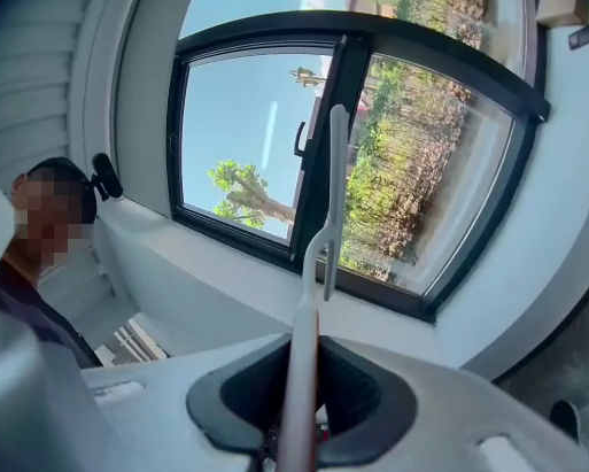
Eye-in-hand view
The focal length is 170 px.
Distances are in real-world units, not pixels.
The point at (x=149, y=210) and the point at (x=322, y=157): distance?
about 41.9 inches
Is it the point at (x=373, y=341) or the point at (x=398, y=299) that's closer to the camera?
the point at (x=373, y=341)
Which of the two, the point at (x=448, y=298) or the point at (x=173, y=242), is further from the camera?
the point at (x=173, y=242)
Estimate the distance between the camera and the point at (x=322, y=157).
about 20.8 inches
